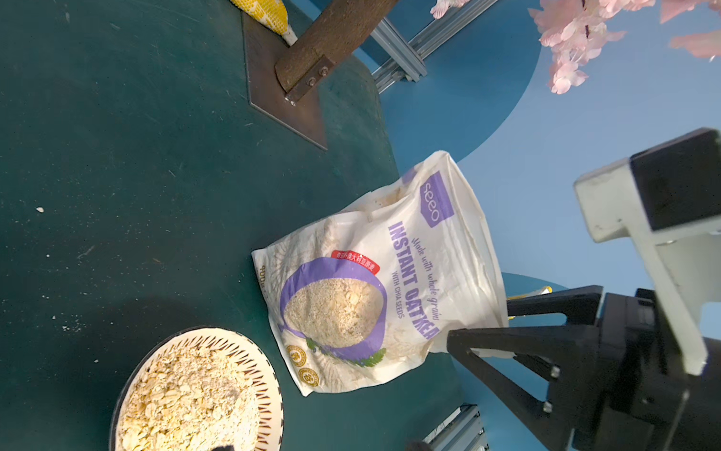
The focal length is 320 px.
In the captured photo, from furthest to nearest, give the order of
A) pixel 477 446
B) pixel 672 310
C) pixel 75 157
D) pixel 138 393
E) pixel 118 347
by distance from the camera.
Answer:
pixel 477 446 > pixel 75 157 > pixel 118 347 > pixel 138 393 > pixel 672 310

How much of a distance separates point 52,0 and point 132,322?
9.53 inches

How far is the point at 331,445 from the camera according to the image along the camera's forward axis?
1.030 feet

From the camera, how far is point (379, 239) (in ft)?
0.771

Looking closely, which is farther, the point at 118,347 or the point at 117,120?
the point at 117,120

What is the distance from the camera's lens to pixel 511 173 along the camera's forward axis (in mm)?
652

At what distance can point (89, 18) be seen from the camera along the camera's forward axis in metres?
0.261

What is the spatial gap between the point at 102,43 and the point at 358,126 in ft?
1.325

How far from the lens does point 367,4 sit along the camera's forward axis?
0.378m

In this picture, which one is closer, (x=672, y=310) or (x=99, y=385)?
(x=672, y=310)

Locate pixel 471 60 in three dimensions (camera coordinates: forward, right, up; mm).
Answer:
(700, 211, 296)

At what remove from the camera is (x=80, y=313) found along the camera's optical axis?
0.601 ft

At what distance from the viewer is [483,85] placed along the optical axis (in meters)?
0.687

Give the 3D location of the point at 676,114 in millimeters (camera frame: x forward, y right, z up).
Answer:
(551, 455, 146)

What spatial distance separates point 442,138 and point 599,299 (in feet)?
1.805

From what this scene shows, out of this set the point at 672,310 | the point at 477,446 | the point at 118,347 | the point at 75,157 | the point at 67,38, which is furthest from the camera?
the point at 477,446

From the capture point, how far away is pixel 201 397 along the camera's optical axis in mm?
180

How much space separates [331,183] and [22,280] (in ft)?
1.180

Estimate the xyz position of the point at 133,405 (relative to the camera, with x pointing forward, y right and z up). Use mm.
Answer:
(163, -133, -98)

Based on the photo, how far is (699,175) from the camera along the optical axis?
0.441ft

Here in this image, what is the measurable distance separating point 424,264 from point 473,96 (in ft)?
1.844

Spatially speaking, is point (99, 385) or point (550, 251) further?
point (550, 251)

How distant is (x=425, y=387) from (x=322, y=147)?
38.8cm
